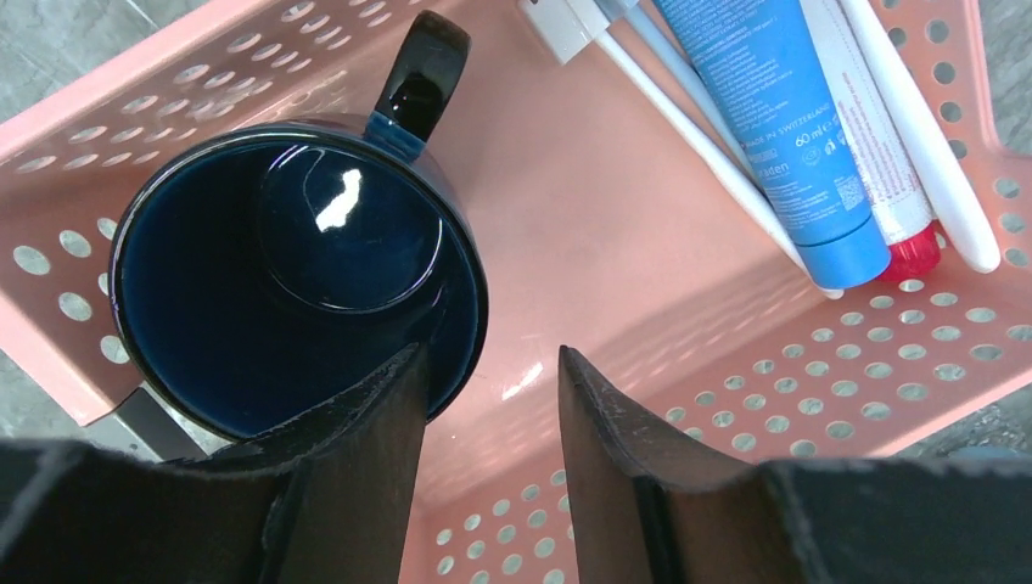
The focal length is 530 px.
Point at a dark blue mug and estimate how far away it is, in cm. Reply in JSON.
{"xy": [295, 262], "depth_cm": 19.8}
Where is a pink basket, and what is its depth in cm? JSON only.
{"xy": [639, 274], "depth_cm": 23.2}
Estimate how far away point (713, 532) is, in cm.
4.4
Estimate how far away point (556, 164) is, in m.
0.21
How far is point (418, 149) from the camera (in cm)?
12.7
